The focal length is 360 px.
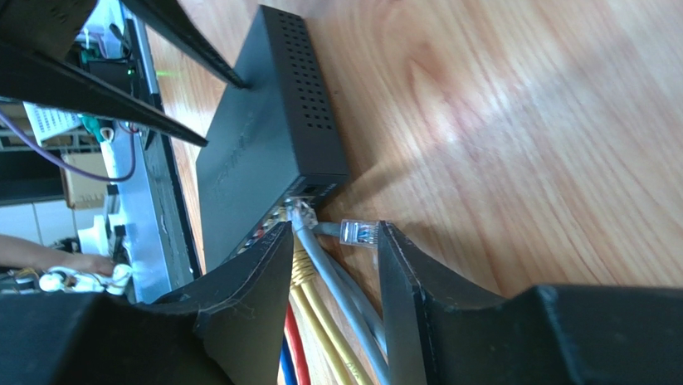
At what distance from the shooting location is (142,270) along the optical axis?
0.74 m

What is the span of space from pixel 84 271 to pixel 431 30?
1.01 meters

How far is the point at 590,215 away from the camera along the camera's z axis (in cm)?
10.0

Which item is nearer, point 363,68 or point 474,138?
point 474,138

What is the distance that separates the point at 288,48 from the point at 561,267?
14.8 centimetres

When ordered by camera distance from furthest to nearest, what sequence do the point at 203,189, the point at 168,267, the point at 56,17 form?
the point at 168,267 → the point at 203,189 → the point at 56,17

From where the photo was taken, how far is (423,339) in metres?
0.06

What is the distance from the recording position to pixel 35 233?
352.5 cm

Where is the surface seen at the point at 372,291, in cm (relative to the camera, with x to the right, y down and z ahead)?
(1.5, 4.8, 17.4)

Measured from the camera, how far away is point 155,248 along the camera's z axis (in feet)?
1.95

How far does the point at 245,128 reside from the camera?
19.6 cm

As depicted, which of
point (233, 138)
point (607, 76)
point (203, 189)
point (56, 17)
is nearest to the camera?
point (607, 76)

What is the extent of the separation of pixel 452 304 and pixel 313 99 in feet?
0.42

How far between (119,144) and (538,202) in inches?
36.06

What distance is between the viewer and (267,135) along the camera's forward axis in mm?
173

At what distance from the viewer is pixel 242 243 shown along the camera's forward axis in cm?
19.9

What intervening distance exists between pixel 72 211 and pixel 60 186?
0.38 meters

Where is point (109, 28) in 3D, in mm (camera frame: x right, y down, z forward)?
(-377, -266, 564)

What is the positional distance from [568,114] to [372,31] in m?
0.09

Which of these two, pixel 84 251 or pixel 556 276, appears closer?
pixel 556 276

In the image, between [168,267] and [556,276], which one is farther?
[168,267]

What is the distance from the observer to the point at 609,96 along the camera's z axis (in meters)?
0.09

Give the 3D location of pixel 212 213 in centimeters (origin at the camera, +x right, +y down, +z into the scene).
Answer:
(-8.8, 1.4, 24.2)
